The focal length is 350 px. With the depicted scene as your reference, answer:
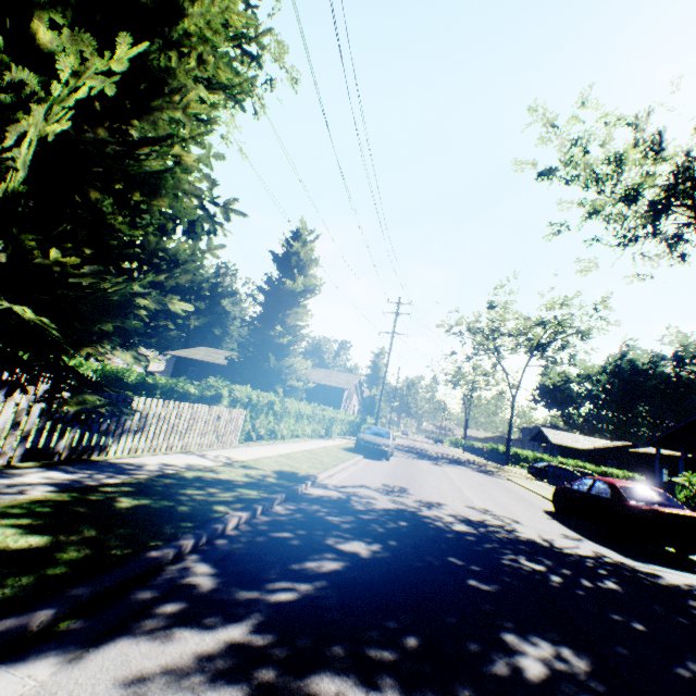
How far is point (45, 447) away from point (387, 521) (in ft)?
20.0

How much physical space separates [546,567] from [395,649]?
176 inches

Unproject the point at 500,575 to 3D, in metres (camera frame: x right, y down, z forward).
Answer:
(2.26, 3.37, 5.14)

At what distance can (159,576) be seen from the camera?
3.29m

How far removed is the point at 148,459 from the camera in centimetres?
725

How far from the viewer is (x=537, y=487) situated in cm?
2045

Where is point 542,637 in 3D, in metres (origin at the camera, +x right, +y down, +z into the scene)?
(2.02, 3.02, 3.62)

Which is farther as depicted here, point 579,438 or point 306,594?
point 579,438

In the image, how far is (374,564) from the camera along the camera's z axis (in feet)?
15.1

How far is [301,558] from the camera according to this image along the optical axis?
4332 mm

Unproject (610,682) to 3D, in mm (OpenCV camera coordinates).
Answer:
(2341, 2980, 3102)

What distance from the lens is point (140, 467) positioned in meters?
6.54

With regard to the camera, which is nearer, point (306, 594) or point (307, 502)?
point (306, 594)

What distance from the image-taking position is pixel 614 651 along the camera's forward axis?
12.0ft

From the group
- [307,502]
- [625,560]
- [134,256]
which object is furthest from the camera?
[625,560]

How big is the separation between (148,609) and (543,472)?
1266 inches

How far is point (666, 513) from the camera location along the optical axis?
8.81 metres

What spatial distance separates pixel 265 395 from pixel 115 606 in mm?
11581

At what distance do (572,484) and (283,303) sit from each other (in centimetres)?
2833

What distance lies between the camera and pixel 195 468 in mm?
7363

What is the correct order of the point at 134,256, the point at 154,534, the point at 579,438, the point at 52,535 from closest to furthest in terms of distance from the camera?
1. the point at 52,535
2. the point at 154,534
3. the point at 134,256
4. the point at 579,438

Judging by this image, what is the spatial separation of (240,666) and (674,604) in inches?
272

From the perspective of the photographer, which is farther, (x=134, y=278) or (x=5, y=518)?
(x=134, y=278)
